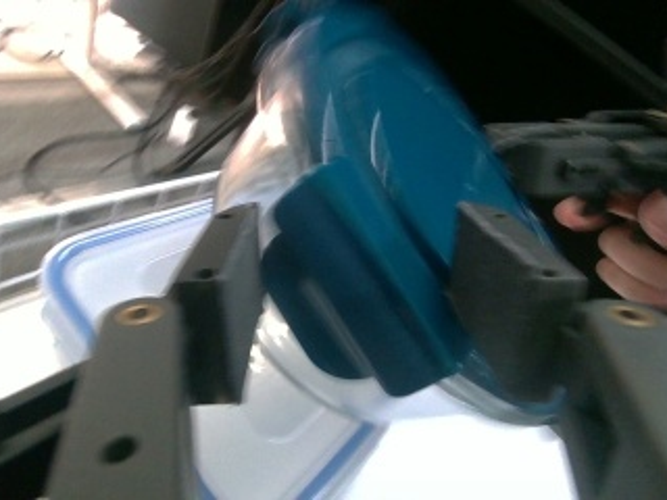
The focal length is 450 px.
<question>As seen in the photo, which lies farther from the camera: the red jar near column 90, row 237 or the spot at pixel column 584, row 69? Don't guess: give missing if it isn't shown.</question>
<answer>missing</answer>
<question>Give a pixel on any lid, and its distance along the optical axis in millimeters. Don't guess: give missing if it isn't shown.</question>
<answer>column 376, row 240, 112 millimeters</answer>
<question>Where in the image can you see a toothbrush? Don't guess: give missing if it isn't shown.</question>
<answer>missing</answer>
<question>Distance from camera: which is greater, the spot at pixel column 372, row 307 or the spot at pixel column 540, row 146?</question>
<answer>The spot at pixel column 540, row 146, I'd say.</answer>
<question>Would you say the spot at pixel column 624, row 96 sits under 500 millimeters away from the camera?</question>
<answer>No</answer>
